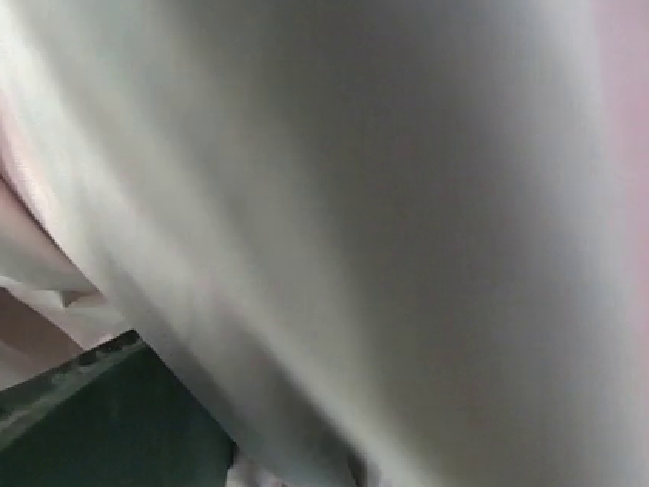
How far is the surface at [156, 356] from where the picture was taken?
A. 3.8 in
B. 7.0 in
C. 2.1 in
A
How far off is the surface at [600, 70] from whoever took this picture?
A. 7.5 in
B. 4.8 in
C. 11.8 in
B
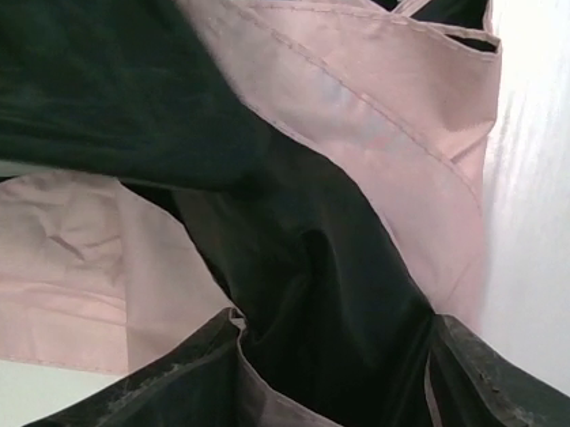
How far is the surface at [18, 19] from where the picture was taken?
A. 3.1 in
B. 1.5 in
C. 0.7 in
A
How far off is the surface at [321, 400] from whoever took this picture?
A. 2.3 in
B. 4.3 in
B
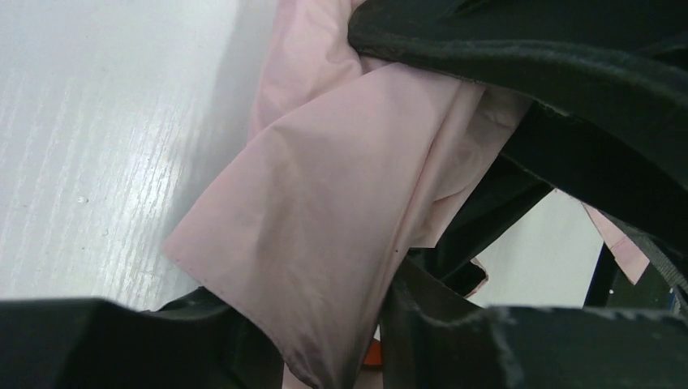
How far is the surface at [134, 254] from where the picture was taken?
A. 2.3 in
B. 1.5 in
C. 5.3 in
D. 3.5 in
C
How far off is the surface at [161, 238] from whoever took this picture?
A. 9.9 in
B. 1.6 in
C. 5.4 in
D. 3.0 in
C
